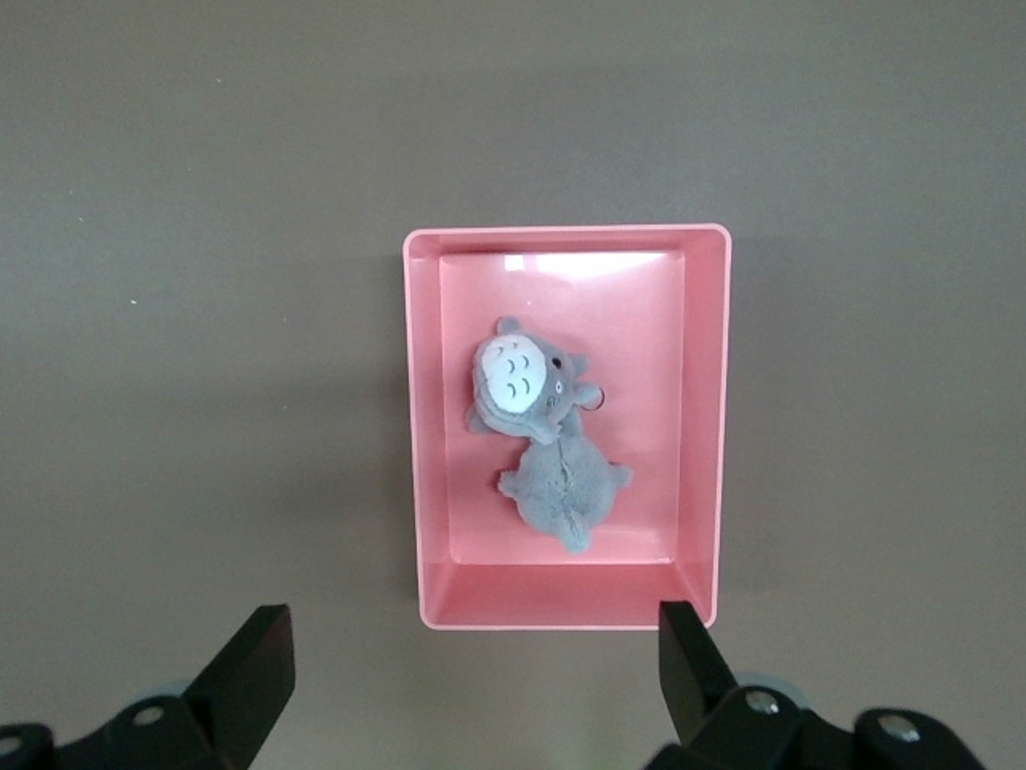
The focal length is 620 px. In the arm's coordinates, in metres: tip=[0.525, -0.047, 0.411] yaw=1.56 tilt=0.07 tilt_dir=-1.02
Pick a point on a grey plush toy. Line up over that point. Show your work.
Grey plush toy: at (529, 389)
Where the gripper would land: (524, 398)
Error right in the image ≈ 0.005 m
Error up in the image ≈ 0.007 m
Image right, in the arm's axes = (cos(yaw), sin(yaw)) = (cos(1.56), sin(1.56)) = (0.011, 1.000)
Image up, in the arm's axes = (-sin(yaw), cos(yaw)) = (-1.000, 0.011)
Move = error right × image right + error up × image up = 0.005 × (0.011, 1.000) + 0.007 × (-1.000, 0.011) = (-0.007, 0.005) m
New position = tip + move = (0.525, -0.047) + (-0.007, 0.005) = (0.518, -0.042) m
Distance to move = √((-0.007)² + 0.005²) = 0.009 m
Lined up before moving (within 0.02 m)? 0.009 < 0.02, so yes
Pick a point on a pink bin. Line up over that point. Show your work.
Pink bin: at (632, 297)
Where the gripper would land: (524, 398)
Error right in the image ≈ 0.094 m
Error up in the image ≈ 0.078 m
Image right, in the arm's axes = (cos(yaw), sin(yaw)) = (cos(1.56), sin(1.56)) = (0.011, 1.000)
Image up, in the arm's axes = (-sin(yaw), cos(yaw)) = (-1.000, 0.011)
Move = error right × image right + error up × image up = 0.094 × (0.011, 1.000) + 0.078 × (-1.000, 0.011) = (-0.077, 0.095) m
New position = tip + move = (0.525, -0.047) + (-0.077, 0.095) = (0.448, 0.048) m
Distance to move = √((-0.077)² + 0.095²) = 0.122 m
Lined up before moving (within 0.02 m)? 0.122 ≥ 0.02, so no
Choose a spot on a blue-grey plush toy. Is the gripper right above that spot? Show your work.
Blue-grey plush toy: at (565, 488)
Where the gripper would land: (524, 398)
Error right in the image ≈ 0.033 m
Error up in the image ≈ -0.078 m
Image right, in the arm's axes = (cos(yaw), sin(yaw)) = (cos(1.56), sin(1.56)) = (0.011, 1.000)
Image up, in the arm's axes = (-sin(yaw), cos(yaw)) = (-1.000, 0.011)
Move = error right × image right + error up × image up = 0.033 × (0.011, 1.000) + (-0.078) × (-1.000, 0.011) = (0.078, 0.032) m
New position = tip + move = (0.525, -0.047) + (0.078, 0.032) = (0.603, -0.015) m
Distance to move = √(0.078² + 0.032²) = 0.084 m
Lined up (within 0.02 m)? 0.084 ≥ 0.02, so no
